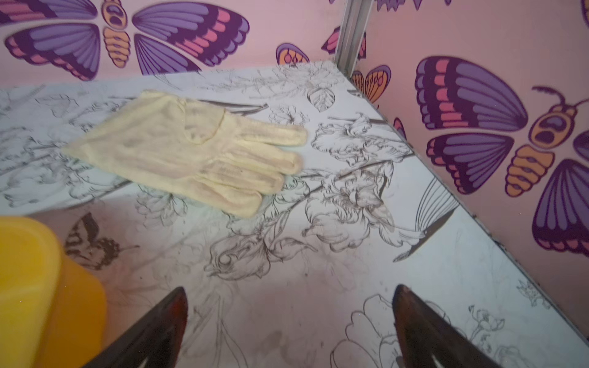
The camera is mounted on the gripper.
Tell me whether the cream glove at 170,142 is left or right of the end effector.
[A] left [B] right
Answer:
A
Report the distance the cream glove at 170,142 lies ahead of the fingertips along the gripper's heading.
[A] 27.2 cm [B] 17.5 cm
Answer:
B
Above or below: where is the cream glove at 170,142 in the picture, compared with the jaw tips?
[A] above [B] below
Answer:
A
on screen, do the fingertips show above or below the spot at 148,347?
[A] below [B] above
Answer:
B
